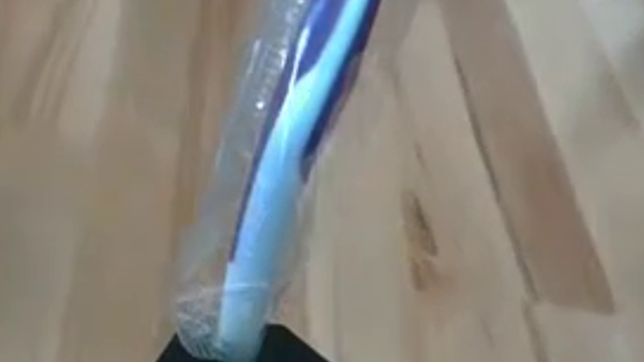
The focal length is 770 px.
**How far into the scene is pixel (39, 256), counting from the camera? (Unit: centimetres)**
26.1 centimetres.

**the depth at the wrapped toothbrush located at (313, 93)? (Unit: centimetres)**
10.4 centimetres.

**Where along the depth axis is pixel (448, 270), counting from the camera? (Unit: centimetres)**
32.3 centimetres.

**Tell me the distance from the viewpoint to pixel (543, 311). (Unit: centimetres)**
32.4 centimetres.

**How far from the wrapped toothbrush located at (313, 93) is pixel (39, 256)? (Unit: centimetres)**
19.0 centimetres.

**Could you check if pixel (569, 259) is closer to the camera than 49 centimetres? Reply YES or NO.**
YES.

